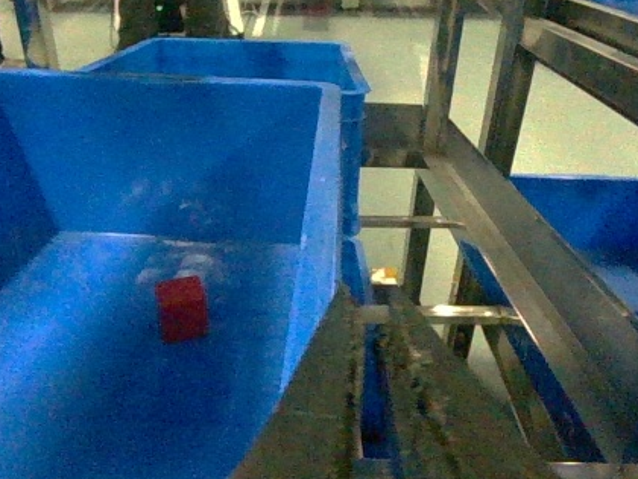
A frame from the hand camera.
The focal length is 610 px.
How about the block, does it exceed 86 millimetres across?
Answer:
No
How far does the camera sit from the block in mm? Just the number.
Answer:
471
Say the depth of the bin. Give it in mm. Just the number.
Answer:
310
